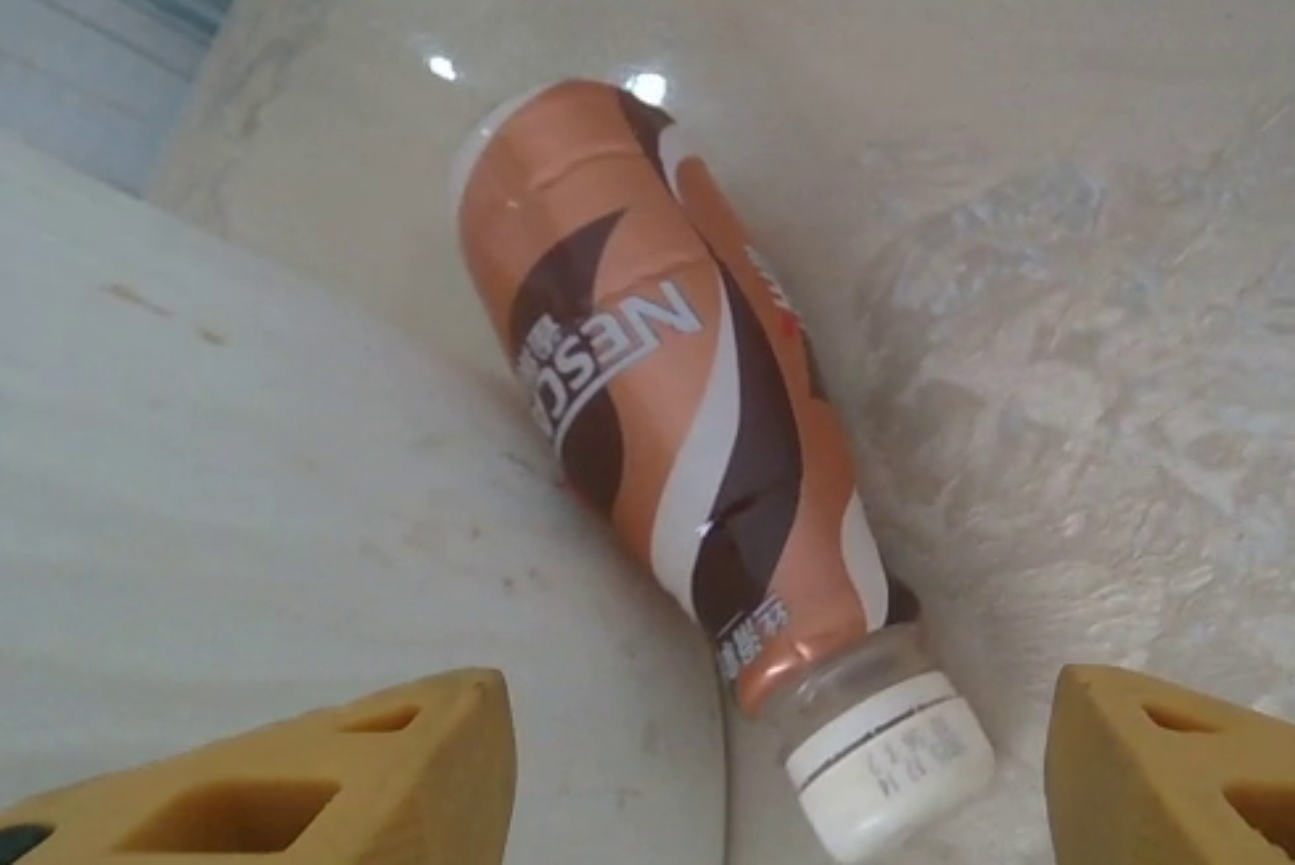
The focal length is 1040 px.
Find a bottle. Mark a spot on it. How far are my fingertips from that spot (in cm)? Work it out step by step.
Where the fingertips would meet: at (783, 716), depth ≈ 9.4 cm
Bottle: at (651, 331), depth ≈ 19.4 cm
Forward = object depth − fingertip depth = 19.4 − 9.4 = 10.0 cm
Right of the fingertips ≈ -2.4 cm
Down from the fingertips ≈ -3.5 cm
Total distance = √(forward² + right² + down²) = √(10.0² + (-2.4)² + (-3.5)²) = 10.9 cm
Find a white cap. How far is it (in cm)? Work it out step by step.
Location: (902, 757)
Opposite edges: (808, 812), (973, 718)
Span in the image = √((973 − 808)² + (812 − 718)²) = 190 px
Physical span ≈ 3.1 cm
Depth = focal length × physical span / span in the image = 1040 × 3.1 / 190 = 17.0 cm
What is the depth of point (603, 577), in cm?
20.2
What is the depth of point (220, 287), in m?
0.163
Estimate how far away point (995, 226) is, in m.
0.220
